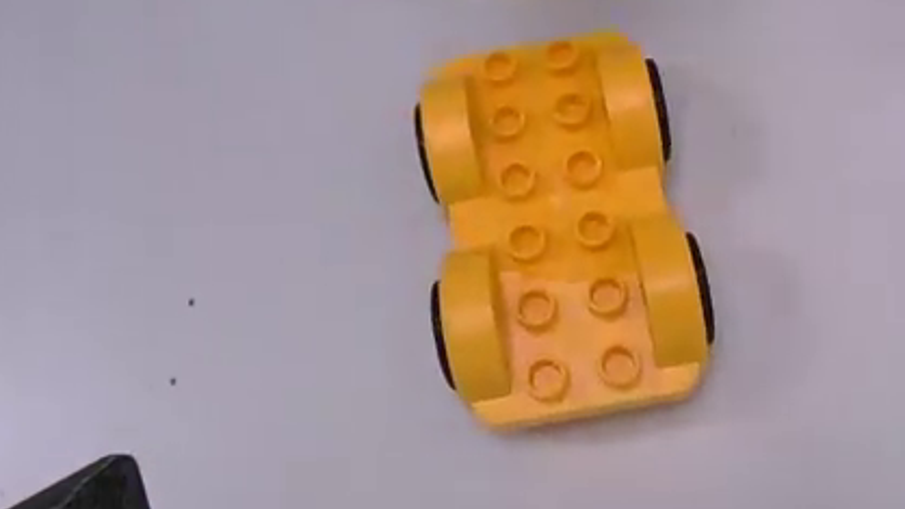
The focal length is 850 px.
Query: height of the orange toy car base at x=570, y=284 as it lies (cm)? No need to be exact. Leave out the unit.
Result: 3
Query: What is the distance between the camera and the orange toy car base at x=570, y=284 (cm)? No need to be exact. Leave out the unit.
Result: 19
